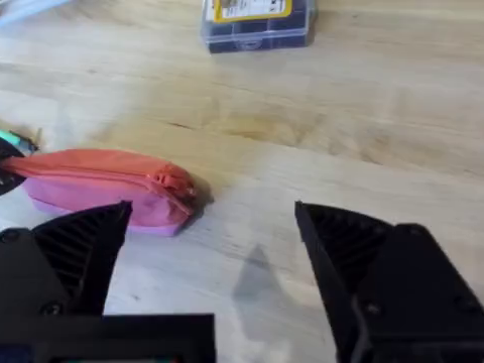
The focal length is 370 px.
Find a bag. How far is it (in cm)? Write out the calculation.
Pixel: (81, 179)
Opposite edges: (1, 164), (193, 204)
Size in pixels = √((193 − 1)² + (204 − 164)²) = 196 px
Actual size ≈ 21.3 cm
Depth = focal length × actual size / size in pixels = 370 × 21.3 / 196 = 40.2 cm
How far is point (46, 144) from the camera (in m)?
0.523
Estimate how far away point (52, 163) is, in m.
0.394
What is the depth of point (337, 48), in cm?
43.5
